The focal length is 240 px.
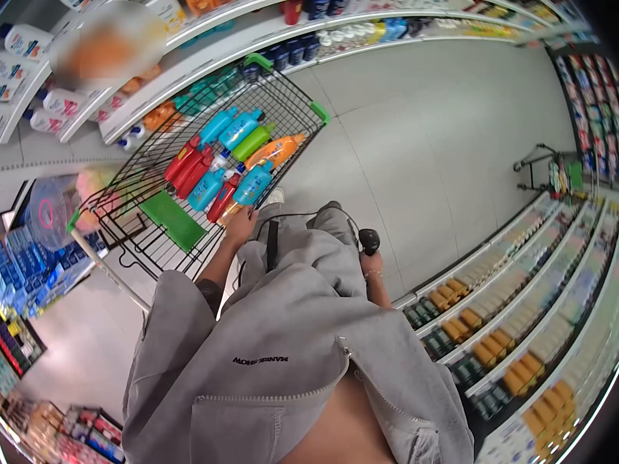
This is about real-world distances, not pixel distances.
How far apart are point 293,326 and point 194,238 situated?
26.48 inches

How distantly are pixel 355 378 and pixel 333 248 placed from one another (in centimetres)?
30.8

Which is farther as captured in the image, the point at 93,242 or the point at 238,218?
the point at 93,242

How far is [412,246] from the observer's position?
5.629 ft

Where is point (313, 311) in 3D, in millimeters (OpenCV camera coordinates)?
(7, 120, 350)

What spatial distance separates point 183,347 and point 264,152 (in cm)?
83.7

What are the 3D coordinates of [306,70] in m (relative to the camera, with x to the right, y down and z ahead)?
(0.001, -1.053, 1.304)

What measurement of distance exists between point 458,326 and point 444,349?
0.19 meters

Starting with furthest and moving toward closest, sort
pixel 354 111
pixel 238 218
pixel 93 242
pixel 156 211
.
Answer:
pixel 354 111 → pixel 93 242 → pixel 156 211 → pixel 238 218

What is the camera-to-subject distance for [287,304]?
338 mm

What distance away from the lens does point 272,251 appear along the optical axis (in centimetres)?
54.5

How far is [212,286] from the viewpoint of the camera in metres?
0.42

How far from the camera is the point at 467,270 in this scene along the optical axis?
1.63m

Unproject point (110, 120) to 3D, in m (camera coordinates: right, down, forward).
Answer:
(-0.893, -0.524, 0.718)

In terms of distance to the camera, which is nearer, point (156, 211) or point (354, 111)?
point (156, 211)

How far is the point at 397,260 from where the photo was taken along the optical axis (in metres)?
1.73

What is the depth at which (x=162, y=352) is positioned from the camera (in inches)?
7.52

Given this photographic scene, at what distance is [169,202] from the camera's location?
0.82 metres

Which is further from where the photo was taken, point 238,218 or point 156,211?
point 156,211

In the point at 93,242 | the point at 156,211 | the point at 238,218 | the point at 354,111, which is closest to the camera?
the point at 238,218

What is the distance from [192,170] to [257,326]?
80.1 cm

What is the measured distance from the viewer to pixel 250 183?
0.89 m

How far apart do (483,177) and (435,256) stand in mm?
854
